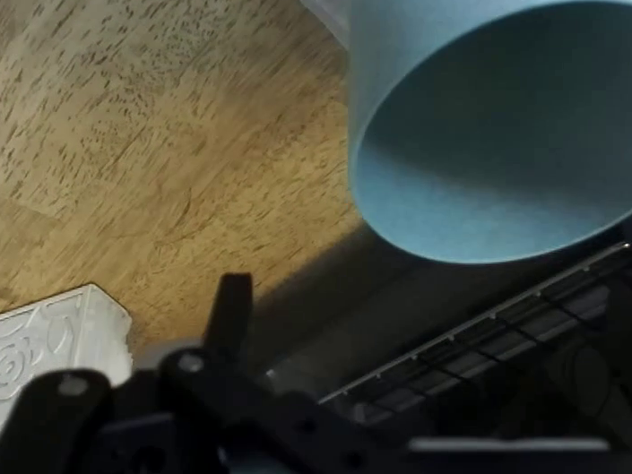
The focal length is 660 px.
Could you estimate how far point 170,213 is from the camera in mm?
373

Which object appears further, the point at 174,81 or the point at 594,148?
the point at 174,81

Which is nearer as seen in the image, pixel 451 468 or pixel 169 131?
pixel 451 468

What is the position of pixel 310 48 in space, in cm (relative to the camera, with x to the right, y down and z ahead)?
(-0.2, -8.5, 29.4)

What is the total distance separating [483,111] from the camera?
0.229 metres

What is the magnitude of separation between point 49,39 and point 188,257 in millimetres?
164

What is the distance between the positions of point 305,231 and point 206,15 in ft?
0.512

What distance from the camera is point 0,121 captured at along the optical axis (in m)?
0.309

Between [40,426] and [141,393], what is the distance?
2.0 centimetres

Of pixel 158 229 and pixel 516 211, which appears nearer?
pixel 516 211

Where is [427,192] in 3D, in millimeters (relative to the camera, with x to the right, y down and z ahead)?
(36, -14, 211)

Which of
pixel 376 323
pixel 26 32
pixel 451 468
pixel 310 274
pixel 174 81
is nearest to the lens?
pixel 451 468

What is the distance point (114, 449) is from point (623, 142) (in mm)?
153

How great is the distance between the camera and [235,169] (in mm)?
350

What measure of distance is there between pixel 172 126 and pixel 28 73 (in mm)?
68

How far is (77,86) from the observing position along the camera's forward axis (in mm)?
298

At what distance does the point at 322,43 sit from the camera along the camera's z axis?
29.3cm

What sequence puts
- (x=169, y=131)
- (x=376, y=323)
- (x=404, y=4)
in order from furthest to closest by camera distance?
1. (x=376, y=323)
2. (x=169, y=131)
3. (x=404, y=4)

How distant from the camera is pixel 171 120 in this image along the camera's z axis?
0.319m

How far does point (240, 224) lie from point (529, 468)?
30.5 centimetres

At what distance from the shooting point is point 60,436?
0.096m

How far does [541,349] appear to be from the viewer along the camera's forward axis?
1.153 feet

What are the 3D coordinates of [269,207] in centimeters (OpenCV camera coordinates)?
(-2.7, -1.7, 37.7)
